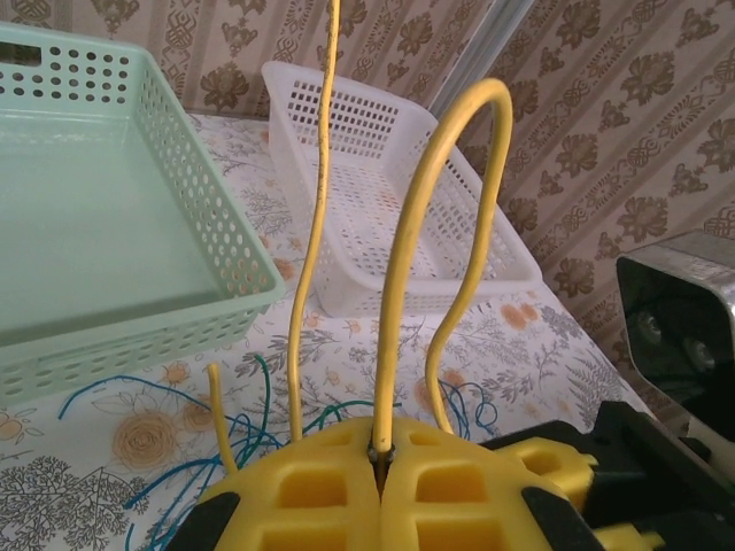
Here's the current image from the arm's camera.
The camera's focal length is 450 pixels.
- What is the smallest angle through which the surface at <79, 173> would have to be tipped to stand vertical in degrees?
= 90
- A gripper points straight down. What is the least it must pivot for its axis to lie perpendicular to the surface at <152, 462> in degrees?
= 0
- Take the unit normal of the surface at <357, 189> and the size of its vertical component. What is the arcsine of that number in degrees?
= 89
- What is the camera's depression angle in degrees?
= 40
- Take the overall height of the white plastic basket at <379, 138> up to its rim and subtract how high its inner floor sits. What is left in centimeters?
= 10.1
